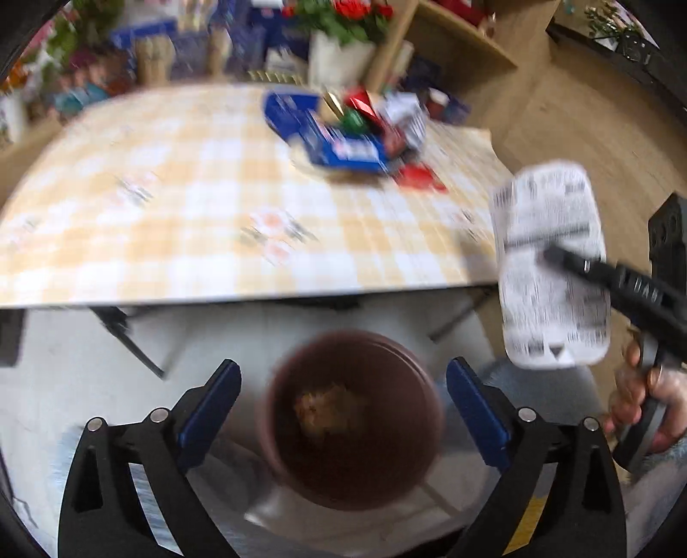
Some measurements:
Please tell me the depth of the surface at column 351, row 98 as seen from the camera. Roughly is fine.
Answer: 25 cm.
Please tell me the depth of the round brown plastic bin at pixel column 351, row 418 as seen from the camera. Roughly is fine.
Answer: 50 cm.
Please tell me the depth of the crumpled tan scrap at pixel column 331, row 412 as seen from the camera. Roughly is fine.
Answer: 49 cm.
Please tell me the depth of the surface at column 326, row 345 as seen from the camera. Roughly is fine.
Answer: 37 cm.
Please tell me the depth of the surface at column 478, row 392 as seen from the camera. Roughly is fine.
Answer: 8 cm.
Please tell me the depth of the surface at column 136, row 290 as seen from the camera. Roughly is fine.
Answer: 16 cm.
